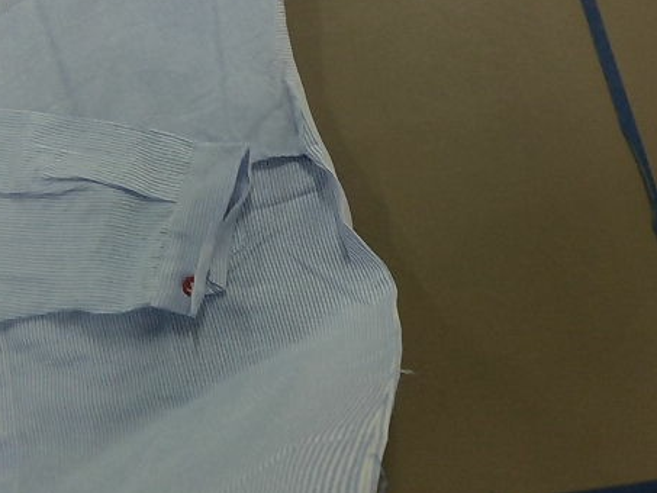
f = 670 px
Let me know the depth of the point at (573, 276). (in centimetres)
37.4 cm
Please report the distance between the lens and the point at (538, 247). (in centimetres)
38.0 cm
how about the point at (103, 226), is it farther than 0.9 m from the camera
No
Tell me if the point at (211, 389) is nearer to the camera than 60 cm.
Yes
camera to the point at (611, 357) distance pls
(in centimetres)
36.0 cm
